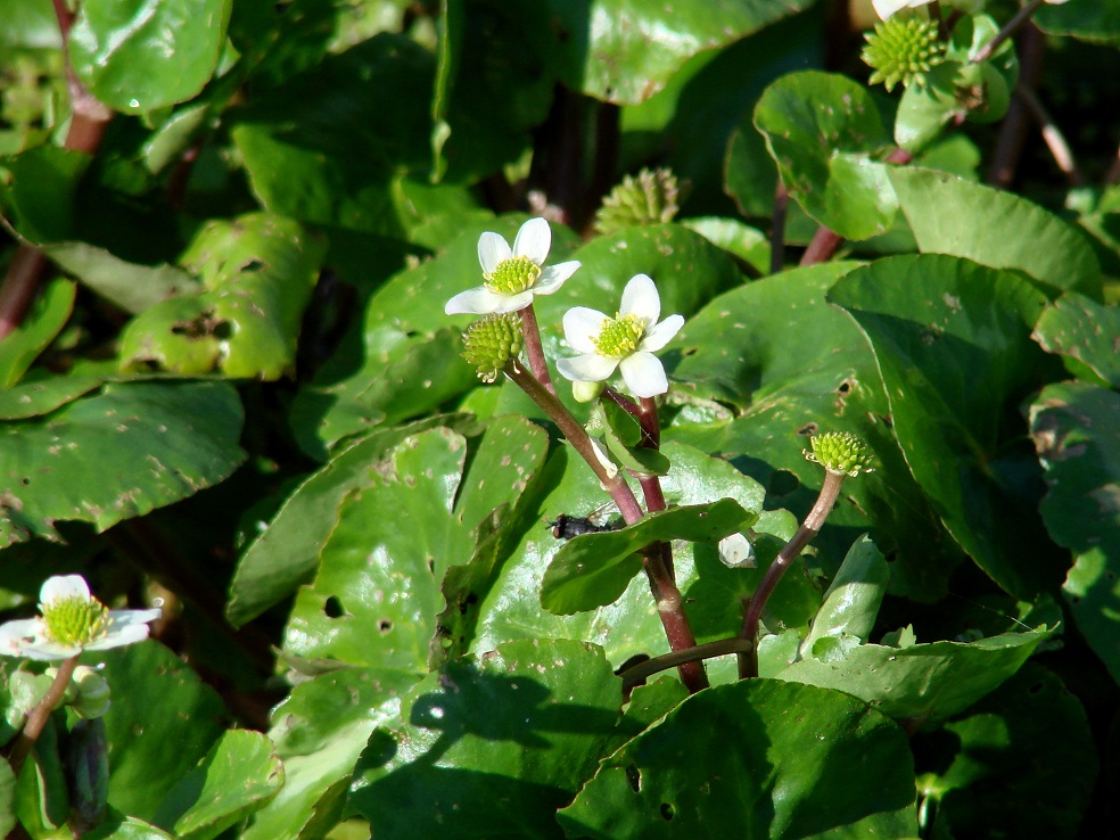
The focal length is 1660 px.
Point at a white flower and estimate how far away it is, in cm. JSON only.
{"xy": [512, 272], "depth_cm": 19.1}
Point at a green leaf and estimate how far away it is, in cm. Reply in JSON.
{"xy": [755, 772], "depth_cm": 19.8}
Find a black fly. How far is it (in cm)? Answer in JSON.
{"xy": [579, 525], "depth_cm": 21.3}
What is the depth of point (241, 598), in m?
0.253
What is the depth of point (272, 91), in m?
0.317
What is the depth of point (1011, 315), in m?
0.246
